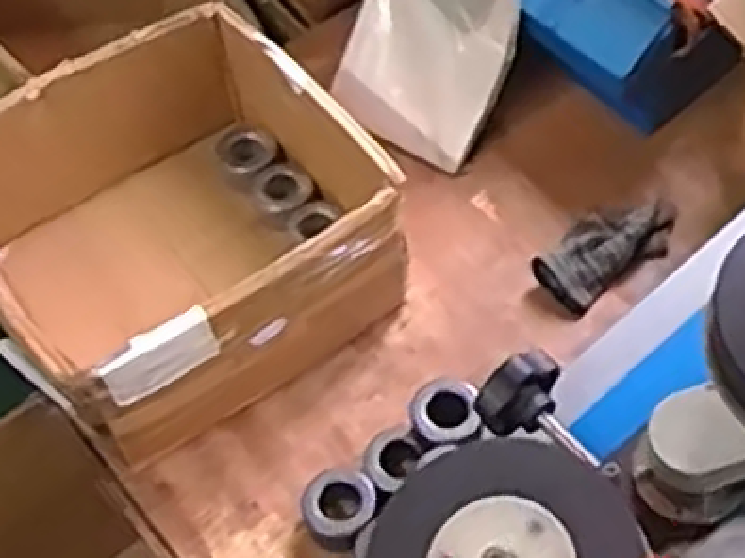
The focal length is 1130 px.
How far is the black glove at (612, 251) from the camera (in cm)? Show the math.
Opposite edges: (545, 292), (669, 202)
Real size ~ 15.3 cm
Size in the image = sqrt((669 - 545)**2 + (292 - 202)**2) = 153 px
Depth = focal length * real size / size in the image = 1130 * 15.3 / 153 = 113.0 cm
